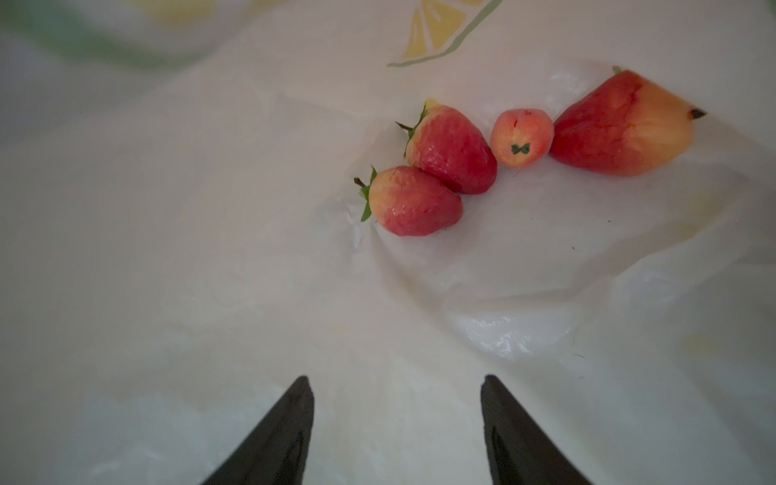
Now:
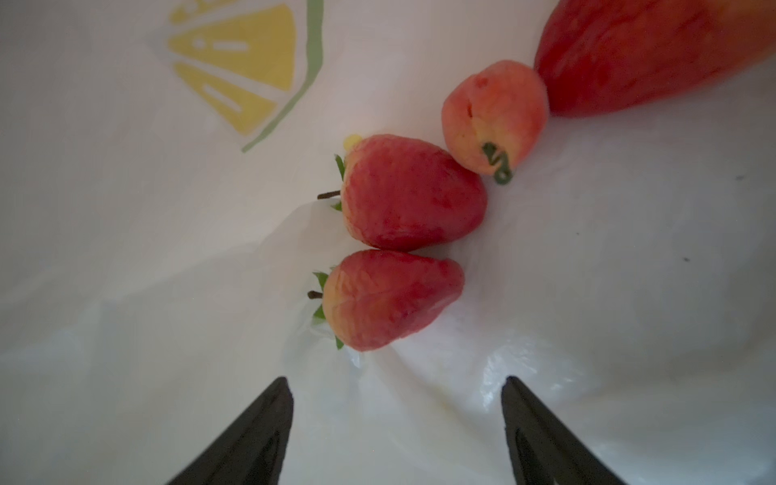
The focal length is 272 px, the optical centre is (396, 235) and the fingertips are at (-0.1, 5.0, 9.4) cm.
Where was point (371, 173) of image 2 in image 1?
[444, 125]
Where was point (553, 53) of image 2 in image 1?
[565, 123]
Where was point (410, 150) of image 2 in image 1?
[470, 127]
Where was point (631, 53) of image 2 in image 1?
[594, 141]
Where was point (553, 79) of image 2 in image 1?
[559, 136]
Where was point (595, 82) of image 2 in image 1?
[575, 147]
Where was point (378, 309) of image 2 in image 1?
[414, 200]
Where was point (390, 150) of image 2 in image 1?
[460, 120]
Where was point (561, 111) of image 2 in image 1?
[554, 154]
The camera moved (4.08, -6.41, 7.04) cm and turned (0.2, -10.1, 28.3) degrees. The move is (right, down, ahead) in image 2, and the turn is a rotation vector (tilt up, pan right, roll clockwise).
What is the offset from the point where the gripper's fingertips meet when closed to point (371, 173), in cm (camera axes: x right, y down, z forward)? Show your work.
Same point in image 1: (444, 125)
Lens distortion: small, but non-square pixels can throw off triangulation
Depth by eye: about 10.7 cm
Right of the camera = (x - centre x) * depth / focal length = (371 - 396) * 10.7 / 272 = -1.0 cm
Down from the camera = (y - centre y) * depth / focal length = (173 - 235) * 10.7 / 272 = -2.4 cm
From the fingertips = (right, down, depth) - fingertips = (-1.0, -2.4, 10.7) - (-0.1, 5.0, 9.4) = (-0.9, -7.4, 1.3) cm
If I closed now, would that point be between the fingertips? no
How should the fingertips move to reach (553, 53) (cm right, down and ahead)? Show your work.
Same point in image 1: (565, 123)
Lens distortion: small
Without the rotation = (565, 123) rotated by (-0.2, 10.1, -28.3) degrees = (551, 25)
Shift in y = 25 - 53 = -28 px
Pixels from centre = 25 - 235 = -210 px
Depth = (focal length * move down - pixels from centre * move ahead) / shift = (272 * (-6.41) - (-210) * 7.04) / (-28) = (-1743.52 - (-1478.4)) / (-28) = -265.12 / (-28) = 9.5 cm
Right of the camera: about 5.4 cm
Down from the camera: about -5.9 cm
From the fingertips = (right, down, depth) - fingertips = (5.4, -5.9, 9.5) - (-0.1, 5.0, 9.4) = (5.5, -10.9, 0.1) cm
If I closed now, would that point be between the fingertips? no
